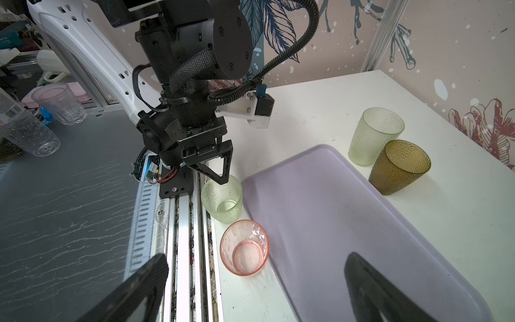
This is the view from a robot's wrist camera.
Determine whether a 10 cm forward translation of the gripper moves the fingertips beyond the point level with the dark brown dimpled translucent tumbler. Write 1 for yes and 0 for no.
Answer: 0
Please indicate whether the tray at (324, 216) is to the left or right of the robot's gripper in the image.
Answer: Right
which way from the dark brown dimpled translucent tumbler are the jaws in the image, right or left?
Answer: Left
